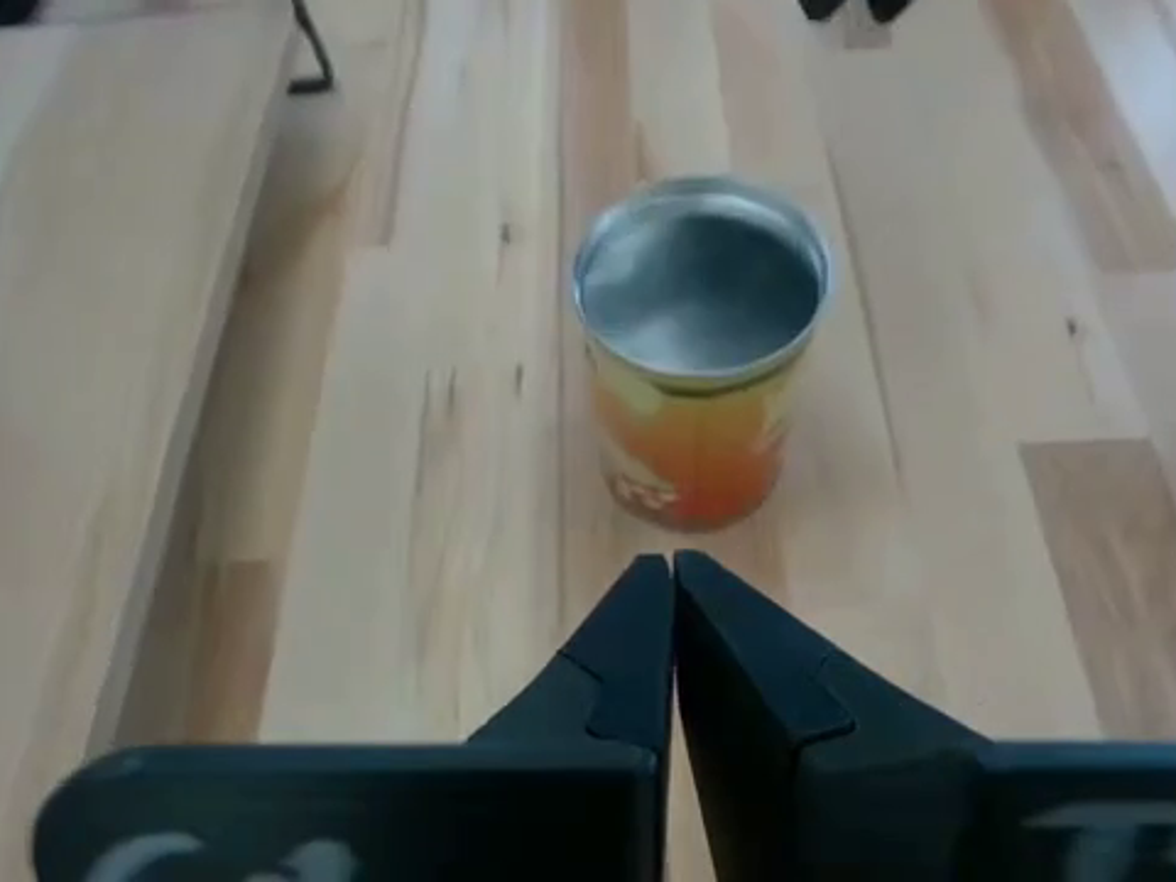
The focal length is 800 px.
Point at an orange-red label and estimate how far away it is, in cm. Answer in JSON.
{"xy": [692, 442], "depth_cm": 21.8}
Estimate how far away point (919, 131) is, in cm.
35.6
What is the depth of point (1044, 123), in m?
0.35
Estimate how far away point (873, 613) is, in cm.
25.1
